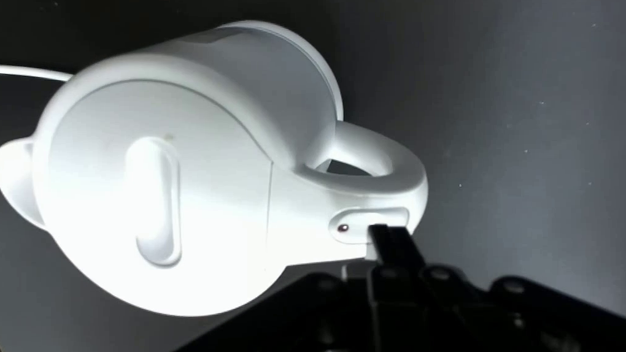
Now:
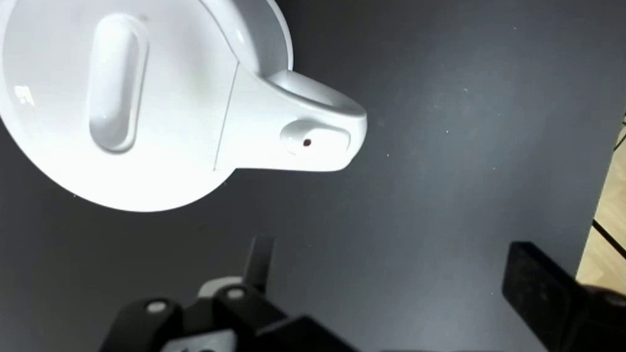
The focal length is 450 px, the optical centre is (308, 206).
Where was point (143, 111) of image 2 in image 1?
[185, 225]
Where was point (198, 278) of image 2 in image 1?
hidden
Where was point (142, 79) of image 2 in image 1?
[178, 195]
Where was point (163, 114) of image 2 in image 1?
[205, 225]
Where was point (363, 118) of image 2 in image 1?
[421, 185]
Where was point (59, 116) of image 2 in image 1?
[108, 239]
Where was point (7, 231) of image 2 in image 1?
[98, 302]
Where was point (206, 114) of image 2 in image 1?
[247, 219]
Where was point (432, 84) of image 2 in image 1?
[499, 103]
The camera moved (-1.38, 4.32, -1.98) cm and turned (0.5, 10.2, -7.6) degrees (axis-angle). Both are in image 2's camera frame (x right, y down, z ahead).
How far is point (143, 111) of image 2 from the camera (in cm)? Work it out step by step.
Match in image 1: (185, 225)
Lens distortion: small
Corrected for the turn = (185, 225) rotated by (-0.5, -10.2, 7.6) degrees = (92, 207)
Disparity in y = 207 - 111 = 96 px
Pixels from centre = 207 - 206 = 1 px
Depth = (focal length * move down - pixels from centre * move ahead) / disparity = (450 * 4.32 - 1 * (-1.98)) / 96 = (1944 - (-1.98)) / 96 = 1945.98 / 96 = 20.3 cm
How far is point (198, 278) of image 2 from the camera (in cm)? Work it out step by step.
Match in image 1: hidden, so can't triangulate
Depth: about 45.1 cm
